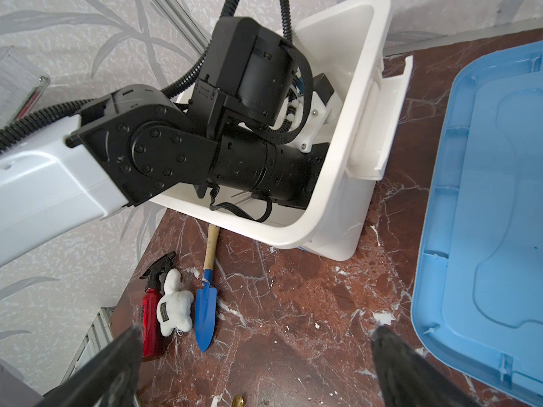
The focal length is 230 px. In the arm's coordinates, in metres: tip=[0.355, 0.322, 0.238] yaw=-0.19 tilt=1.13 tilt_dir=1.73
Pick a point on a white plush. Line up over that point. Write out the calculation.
White plush: at (174, 306)
Going straight down, the gripper lands at: (373, 346)
Gap right in the picture ≈ -0.304 m
Gap up in the picture ≈ 0.065 m
Picture right, in the arm's axes = (cos(yaw), sin(yaw)) = (cos(-0.19), sin(-0.19)) = (0.982, -0.189)
Picture up, in the arm's axes = (-sin(yaw), cos(yaw)) = (0.189, 0.982)
Move = gap right × picture right + gap up × picture up = -0.304 × (0.982, -0.189) + 0.065 × (0.189, 0.982) = (-0.286, 0.121) m
Target = tip + move = (0.355, 0.322) + (-0.286, 0.121) = (0.069, 0.443) m
Length of the move = √((-0.286)² + 0.121²) = 0.311 m
Lined up before the move (within 0.02 m)? 0.311 ≥ 0.02, so no
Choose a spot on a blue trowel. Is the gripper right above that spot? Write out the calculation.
Blue trowel: at (206, 309)
Going straight down, the gripper lands at: (373, 346)
Gap right in the picture ≈ -0.254 m
Gap up in the picture ≈ 0.058 m
Picture right, in the arm's axes = (cos(yaw), sin(yaw)) = (cos(-0.19), sin(-0.19)) = (0.982, -0.189)
Picture up, in the arm's axes = (-sin(yaw), cos(yaw)) = (0.189, 0.982)
Move = gap right × picture right + gap up × picture up = -0.254 × (0.982, -0.189) + 0.058 × (0.189, 0.982) = (-0.238, 0.105) m
Target = tip + move = (0.355, 0.322) + (-0.238, 0.105) = (0.117, 0.427) m
Length of the move = √((-0.238)² + 0.105²) = 0.260 m
Lined up (within 0.02 m)? 0.260 ≥ 0.02, so no
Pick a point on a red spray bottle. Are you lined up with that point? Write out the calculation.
Red spray bottle: at (151, 317)
Going straight down, the gripper lands at: (373, 346)
Gap right in the picture ≈ -0.373 m
Gap up in the picture ≈ 0.053 m
Picture right, in the arm's axes = (cos(yaw), sin(yaw)) = (cos(-0.19), sin(-0.19)) = (0.982, -0.189)
Picture up, in the arm's axes = (-sin(yaw), cos(yaw)) = (0.189, 0.982)
Move = gap right × picture right + gap up × picture up = -0.373 × (0.982, -0.189) + 0.053 × (0.189, 0.982) = (-0.356, 0.123) m
Target = tip + move = (0.355, 0.322) + (-0.356, 0.123) = (-0.001, 0.445) m
Length of the move = √((-0.356)² + 0.123²) = 0.377 m
Lined up (within 0.02 m)? 0.377 ≥ 0.02, so no
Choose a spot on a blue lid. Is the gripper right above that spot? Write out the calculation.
Blue lid: at (518, 211)
Going straight down, the gripper lands at: (373, 346)
Gap right in the picture ≈ 0.159 m
Gap up in the picture ≈ 0.102 m
Picture right, in the arm's axes = (cos(yaw), sin(yaw)) = (cos(-0.19), sin(-0.19)) = (0.982, -0.189)
Picture up, in the arm's axes = (-sin(yaw), cos(yaw)) = (0.189, 0.982)
Move = gap right × picture right + gap up × picture up = 0.159 × (0.982, -0.189) + 0.102 × (0.189, 0.982) = (0.175, 0.070) m
Target = tip + move = (0.355, 0.322) + (0.175, 0.070) = (0.530, 0.392) m
Length of the move = √(0.175² + 0.070²) = 0.188 m
Lined up (within 0.02 m)? 0.188 ≥ 0.02, so no
